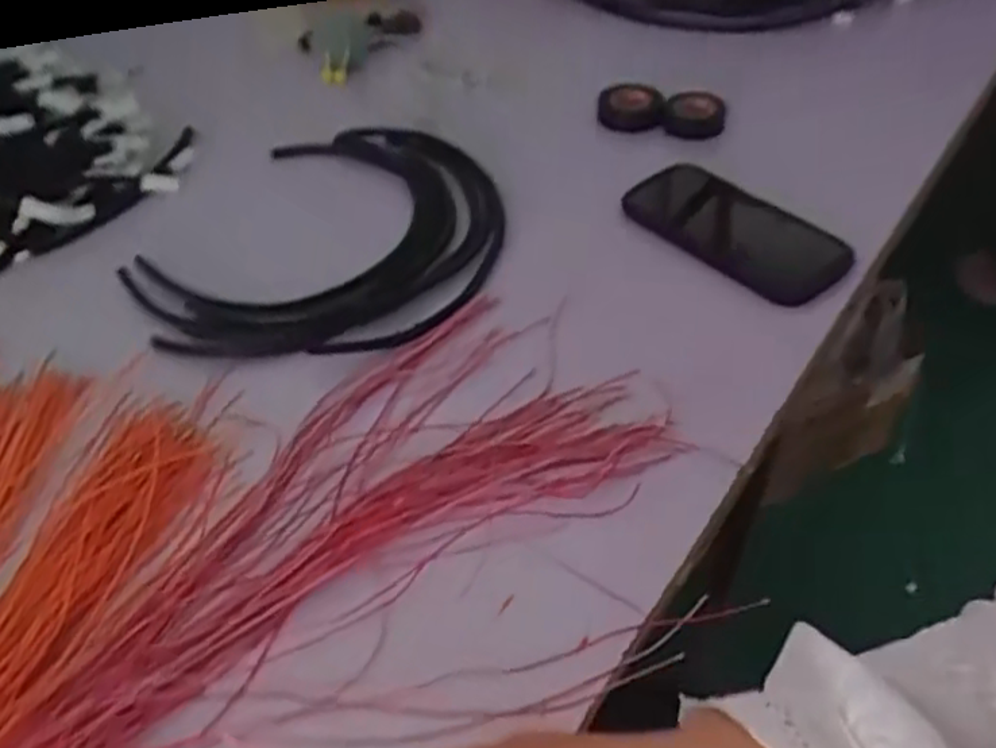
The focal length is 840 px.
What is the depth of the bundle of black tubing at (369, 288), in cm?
69.1
